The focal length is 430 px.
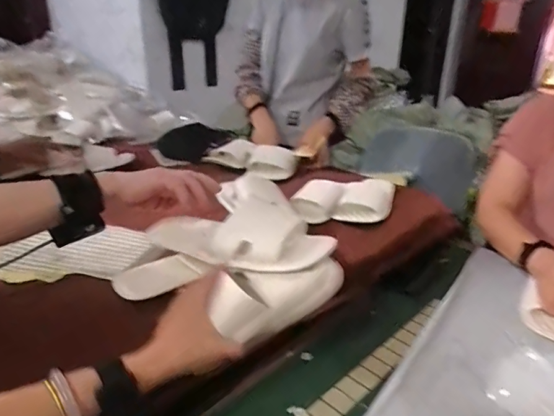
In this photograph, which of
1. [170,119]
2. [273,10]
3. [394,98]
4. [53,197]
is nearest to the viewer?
[53,197]

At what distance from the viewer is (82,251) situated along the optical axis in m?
0.688

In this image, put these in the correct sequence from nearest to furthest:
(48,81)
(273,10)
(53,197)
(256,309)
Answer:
(256,309), (53,197), (273,10), (48,81)

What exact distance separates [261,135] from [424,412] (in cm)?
88.4

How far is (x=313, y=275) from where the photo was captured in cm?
54.4

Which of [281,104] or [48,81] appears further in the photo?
[48,81]

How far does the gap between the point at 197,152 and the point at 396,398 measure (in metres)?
1.000

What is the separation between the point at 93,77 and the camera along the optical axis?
1.955 m

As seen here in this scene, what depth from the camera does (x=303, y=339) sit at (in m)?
0.706

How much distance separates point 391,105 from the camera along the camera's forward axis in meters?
2.055

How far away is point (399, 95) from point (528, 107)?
1.214m

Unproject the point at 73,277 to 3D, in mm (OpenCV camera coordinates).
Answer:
(-322, 109, 680)

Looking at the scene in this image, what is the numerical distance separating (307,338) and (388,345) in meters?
0.132

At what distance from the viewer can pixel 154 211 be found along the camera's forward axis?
639 millimetres

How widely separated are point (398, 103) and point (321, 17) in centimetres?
104.0

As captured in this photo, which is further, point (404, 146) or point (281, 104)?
point (404, 146)

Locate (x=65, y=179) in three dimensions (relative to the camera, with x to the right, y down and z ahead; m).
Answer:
(-0.279, -0.038, 0.569)

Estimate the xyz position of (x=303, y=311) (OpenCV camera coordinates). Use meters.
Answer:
(0.033, 0.130, 0.542)

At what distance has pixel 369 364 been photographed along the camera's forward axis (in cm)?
65.2

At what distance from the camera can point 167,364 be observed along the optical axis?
0.434 meters

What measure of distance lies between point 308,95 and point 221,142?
0.288 meters

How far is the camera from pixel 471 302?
0.771m
